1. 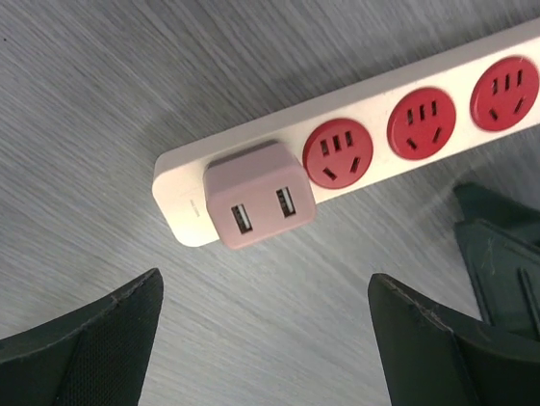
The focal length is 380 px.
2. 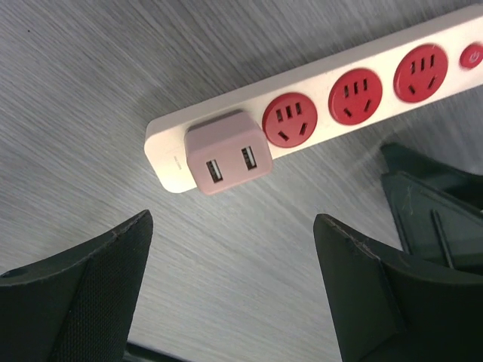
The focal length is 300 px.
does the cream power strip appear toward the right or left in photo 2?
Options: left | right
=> right
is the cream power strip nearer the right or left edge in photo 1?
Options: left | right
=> right
